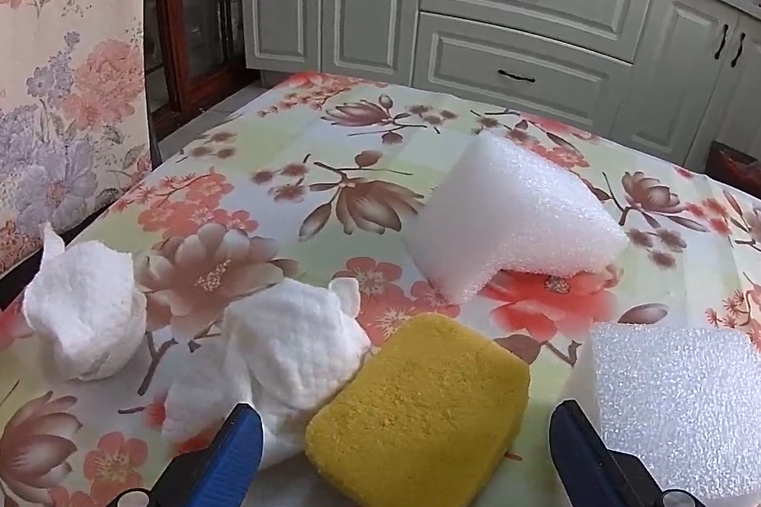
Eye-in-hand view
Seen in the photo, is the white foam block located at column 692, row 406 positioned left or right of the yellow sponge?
right

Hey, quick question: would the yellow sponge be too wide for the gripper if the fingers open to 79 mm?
no

